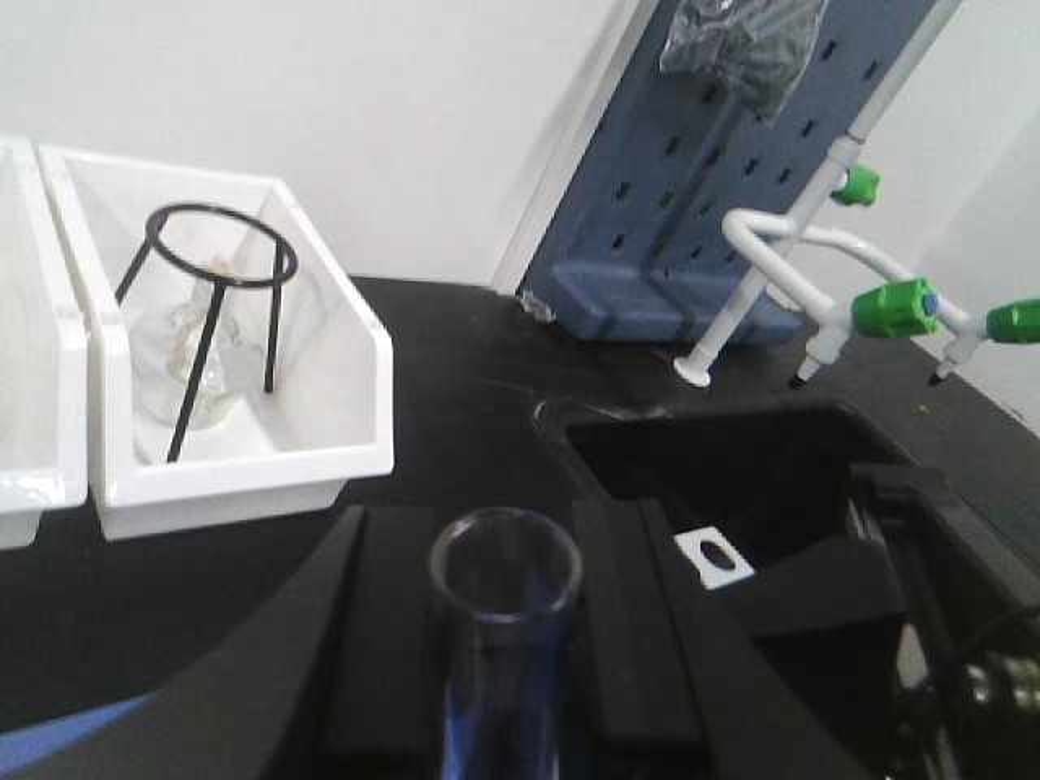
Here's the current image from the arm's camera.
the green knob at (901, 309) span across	4.1 centimeters
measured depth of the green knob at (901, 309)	57.9 centimeters
